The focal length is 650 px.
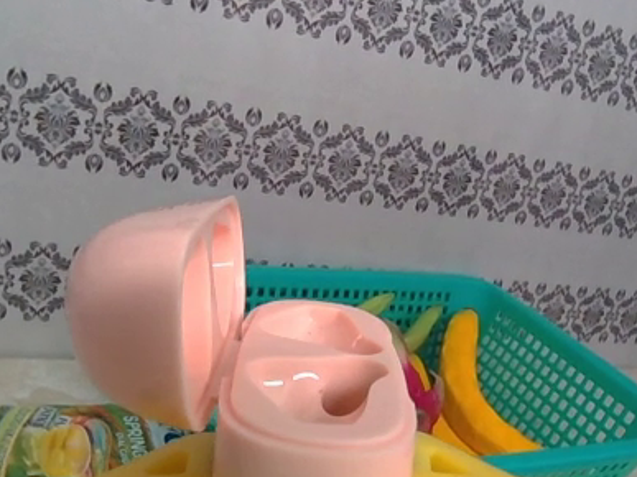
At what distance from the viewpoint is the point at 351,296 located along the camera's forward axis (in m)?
0.597

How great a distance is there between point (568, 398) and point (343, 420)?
0.539 meters

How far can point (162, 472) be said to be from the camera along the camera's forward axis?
0.079 meters

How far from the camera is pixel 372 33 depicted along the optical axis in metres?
0.535

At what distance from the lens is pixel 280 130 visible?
1.775 feet

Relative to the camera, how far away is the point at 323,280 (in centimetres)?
58.3

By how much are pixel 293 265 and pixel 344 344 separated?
20.08 inches

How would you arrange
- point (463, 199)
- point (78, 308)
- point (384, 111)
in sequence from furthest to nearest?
point (463, 199)
point (384, 111)
point (78, 308)

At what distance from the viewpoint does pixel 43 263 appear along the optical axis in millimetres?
514

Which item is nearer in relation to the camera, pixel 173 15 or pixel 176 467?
pixel 176 467

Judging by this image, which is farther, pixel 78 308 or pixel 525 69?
pixel 525 69

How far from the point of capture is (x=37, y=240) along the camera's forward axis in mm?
505

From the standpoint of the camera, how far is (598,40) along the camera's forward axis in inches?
24.16

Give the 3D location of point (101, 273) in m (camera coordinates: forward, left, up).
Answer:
(0.063, 0.021, -0.003)

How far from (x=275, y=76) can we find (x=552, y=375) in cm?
35.2

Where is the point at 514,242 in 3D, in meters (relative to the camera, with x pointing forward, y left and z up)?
(0.677, -0.202, -0.004)

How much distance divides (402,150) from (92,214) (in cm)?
27.4
